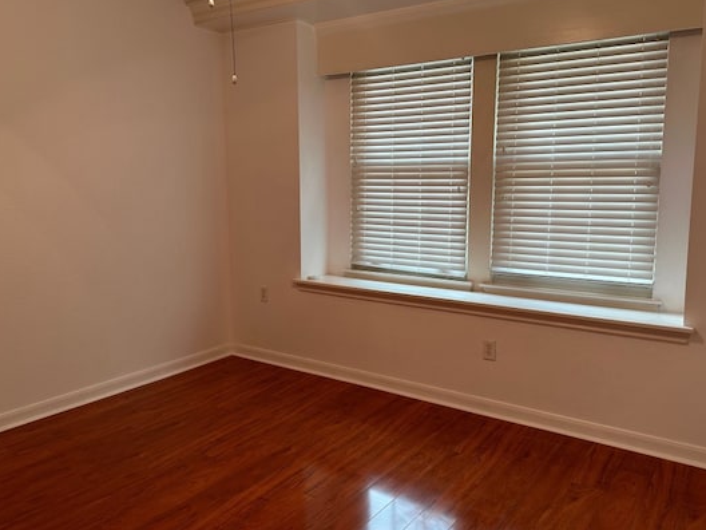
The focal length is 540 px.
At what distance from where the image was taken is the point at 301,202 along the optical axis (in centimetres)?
375

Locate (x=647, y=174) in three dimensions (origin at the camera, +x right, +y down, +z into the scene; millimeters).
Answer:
(1532, -470, 2809)

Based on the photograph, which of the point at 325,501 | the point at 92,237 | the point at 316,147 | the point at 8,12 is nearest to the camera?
the point at 325,501

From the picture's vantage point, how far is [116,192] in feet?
10.9

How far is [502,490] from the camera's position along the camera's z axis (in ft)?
7.77

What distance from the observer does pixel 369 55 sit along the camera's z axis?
3.50 meters

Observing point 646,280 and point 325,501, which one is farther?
point 646,280

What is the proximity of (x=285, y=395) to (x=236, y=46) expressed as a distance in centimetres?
244

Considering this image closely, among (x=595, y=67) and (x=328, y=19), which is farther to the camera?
(x=328, y=19)

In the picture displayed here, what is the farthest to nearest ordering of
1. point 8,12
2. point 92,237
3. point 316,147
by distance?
1. point 316,147
2. point 92,237
3. point 8,12

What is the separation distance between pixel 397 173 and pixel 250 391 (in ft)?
5.61

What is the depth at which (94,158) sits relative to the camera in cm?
319

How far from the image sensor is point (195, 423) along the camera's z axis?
3.03 m

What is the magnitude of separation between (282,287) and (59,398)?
1525mm

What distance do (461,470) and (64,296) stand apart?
2.37m

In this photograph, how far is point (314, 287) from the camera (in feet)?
12.3

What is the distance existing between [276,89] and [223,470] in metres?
2.45

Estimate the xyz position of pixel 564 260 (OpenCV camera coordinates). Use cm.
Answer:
(121, -3, 310)

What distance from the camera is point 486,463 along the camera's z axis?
260 centimetres

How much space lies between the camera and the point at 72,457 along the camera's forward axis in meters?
2.67

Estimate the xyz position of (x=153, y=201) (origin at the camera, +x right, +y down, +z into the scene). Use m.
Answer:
(-1.30, -0.42, 3.55)

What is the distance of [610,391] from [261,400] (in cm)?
195
